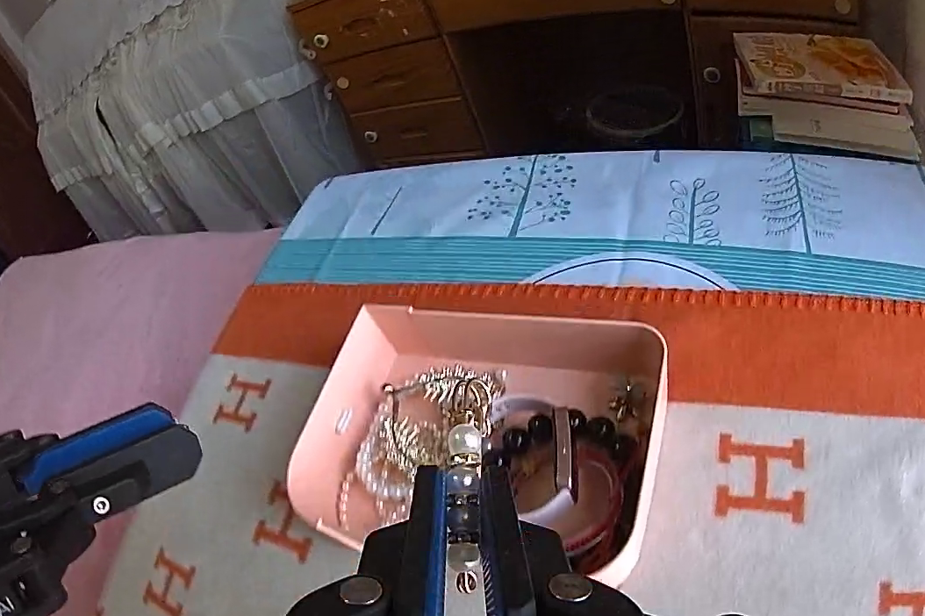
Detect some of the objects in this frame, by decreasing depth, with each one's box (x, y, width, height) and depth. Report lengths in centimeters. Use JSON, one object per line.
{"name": "stack of books", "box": [734, 32, 186, 129], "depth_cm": 52.7}
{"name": "pink plastic box", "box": [287, 305, 380, 280], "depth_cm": 29.4}
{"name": "black bead bracelet", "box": [484, 409, 153, 58], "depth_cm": 26.0}

